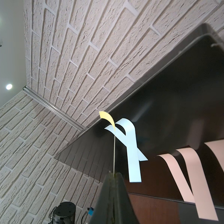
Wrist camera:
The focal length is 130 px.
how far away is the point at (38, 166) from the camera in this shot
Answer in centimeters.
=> 78.6 cm or so.
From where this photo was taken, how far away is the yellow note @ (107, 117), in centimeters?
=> Depth: 16.4 cm.
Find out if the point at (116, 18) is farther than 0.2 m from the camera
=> Yes
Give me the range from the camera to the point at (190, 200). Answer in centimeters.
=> Its depth is about 17.3 cm.
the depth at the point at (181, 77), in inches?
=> Looks like 3.6 in.
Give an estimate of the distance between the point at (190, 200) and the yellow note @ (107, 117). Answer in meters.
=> approx 0.158 m
